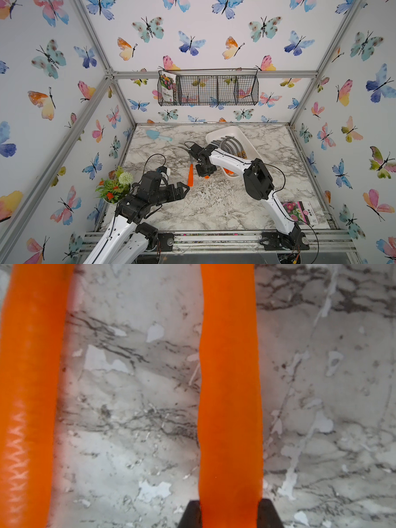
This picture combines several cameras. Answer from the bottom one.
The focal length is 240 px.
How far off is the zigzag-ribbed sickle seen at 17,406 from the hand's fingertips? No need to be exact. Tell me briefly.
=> From the end effector fingertips to the zigzag-ribbed sickle seen at 17,406 it is 8cm.
